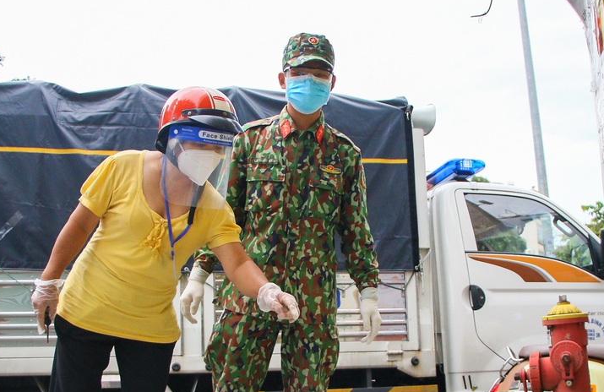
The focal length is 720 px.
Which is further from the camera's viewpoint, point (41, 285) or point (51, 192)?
point (51, 192)

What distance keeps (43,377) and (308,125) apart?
278cm

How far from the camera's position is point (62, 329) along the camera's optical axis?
8.29 feet

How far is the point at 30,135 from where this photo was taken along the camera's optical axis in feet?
16.6

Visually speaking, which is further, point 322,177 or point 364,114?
point 364,114

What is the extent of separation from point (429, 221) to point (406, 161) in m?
0.50

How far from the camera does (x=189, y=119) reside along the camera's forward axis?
2.54 metres

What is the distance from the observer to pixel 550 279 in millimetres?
5364

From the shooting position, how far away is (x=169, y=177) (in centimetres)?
261

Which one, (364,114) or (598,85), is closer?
(598,85)

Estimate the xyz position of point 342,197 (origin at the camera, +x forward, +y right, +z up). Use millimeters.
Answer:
(3137, 176, -6)

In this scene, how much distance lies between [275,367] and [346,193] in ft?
7.00

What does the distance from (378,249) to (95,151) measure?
2132mm

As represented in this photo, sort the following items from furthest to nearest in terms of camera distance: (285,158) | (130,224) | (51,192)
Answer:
(51,192) > (285,158) > (130,224)

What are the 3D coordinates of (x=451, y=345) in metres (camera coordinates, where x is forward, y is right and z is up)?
(5.22, 1.09, -1.09)

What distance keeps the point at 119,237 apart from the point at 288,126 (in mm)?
920

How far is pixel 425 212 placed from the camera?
5408 mm

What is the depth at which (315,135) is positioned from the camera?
3104 mm

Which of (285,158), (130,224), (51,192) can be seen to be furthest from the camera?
(51,192)

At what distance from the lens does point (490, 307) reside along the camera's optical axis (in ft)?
17.2

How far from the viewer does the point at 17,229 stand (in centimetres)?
489

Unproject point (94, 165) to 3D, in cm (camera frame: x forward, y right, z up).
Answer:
(510, -146, 21)

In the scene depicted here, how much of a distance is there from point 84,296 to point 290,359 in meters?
0.85
